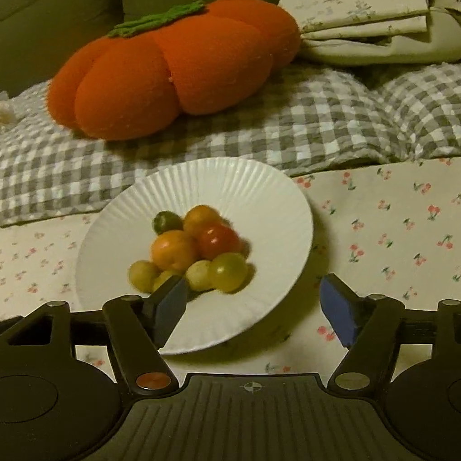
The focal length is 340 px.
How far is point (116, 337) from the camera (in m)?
0.072
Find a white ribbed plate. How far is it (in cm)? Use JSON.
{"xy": [262, 203], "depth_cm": 31.0}
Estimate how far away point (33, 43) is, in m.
0.747
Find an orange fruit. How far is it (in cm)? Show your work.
Pixel: (174, 252)
Edges: (158, 267), (190, 235)
Size in pixels = √((190 - 158)² + (267 - 235)²) = 45 px
Real size ≈ 3.8 cm
Depth = focal length × real size / size in pixels = 340 × 3.8 / 45 = 28.7 cm
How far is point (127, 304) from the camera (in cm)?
9.0
